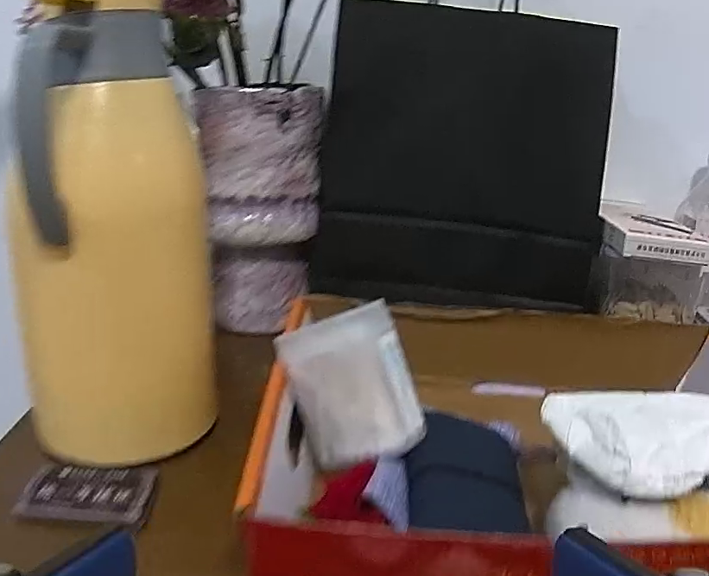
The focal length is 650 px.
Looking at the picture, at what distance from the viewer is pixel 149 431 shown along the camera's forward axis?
1.325 feet

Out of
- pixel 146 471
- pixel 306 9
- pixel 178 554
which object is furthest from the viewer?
pixel 306 9

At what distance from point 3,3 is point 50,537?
0.65 m

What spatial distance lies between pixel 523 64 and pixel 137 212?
355mm

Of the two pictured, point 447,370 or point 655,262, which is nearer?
point 447,370

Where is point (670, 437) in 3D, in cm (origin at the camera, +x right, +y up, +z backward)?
(17.5, -7.7, -31.5)

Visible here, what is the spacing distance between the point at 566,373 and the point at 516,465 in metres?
0.13

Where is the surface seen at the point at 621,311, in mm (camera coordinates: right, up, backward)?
(253, -16, -574)

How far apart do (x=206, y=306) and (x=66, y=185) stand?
0.454 ft

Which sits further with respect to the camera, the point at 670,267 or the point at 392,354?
the point at 670,267

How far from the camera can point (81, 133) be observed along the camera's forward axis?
0.34 meters

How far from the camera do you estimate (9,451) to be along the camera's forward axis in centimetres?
40.7

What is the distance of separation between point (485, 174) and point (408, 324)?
17.7 centimetres

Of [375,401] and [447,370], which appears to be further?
[447,370]

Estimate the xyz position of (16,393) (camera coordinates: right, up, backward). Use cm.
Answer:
(-47.9, -13.6, -81.1)

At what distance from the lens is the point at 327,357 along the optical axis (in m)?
0.35

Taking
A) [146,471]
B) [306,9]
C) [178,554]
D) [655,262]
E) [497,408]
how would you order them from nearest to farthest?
[178,554] → [146,471] → [497,408] → [655,262] → [306,9]

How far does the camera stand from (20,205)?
0.35m

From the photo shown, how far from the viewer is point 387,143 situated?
56.6 cm

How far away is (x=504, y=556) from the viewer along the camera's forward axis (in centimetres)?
26.1

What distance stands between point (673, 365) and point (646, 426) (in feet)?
0.57

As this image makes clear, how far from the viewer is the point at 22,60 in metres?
0.29

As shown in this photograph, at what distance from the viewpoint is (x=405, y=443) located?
1.148 feet
